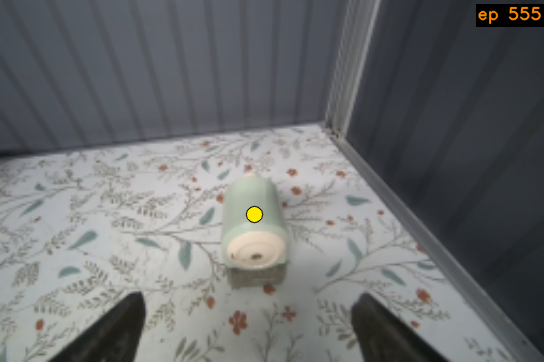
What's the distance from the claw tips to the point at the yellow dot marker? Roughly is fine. Approximately 8 centimetres.
